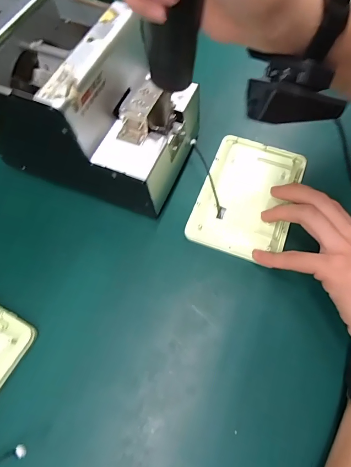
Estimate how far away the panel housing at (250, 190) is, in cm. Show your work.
Edges: (262, 143), (229, 254)
Actual size ≈ 12.3 cm
Apparent size = sqrt((262 - 229)^2 + (254 - 143)^2) = 116 px
Focal length ≈ 330 px
Depth = focal length * actual size / apparent size = 330 * 12.3 / 116 = 35.0 cm
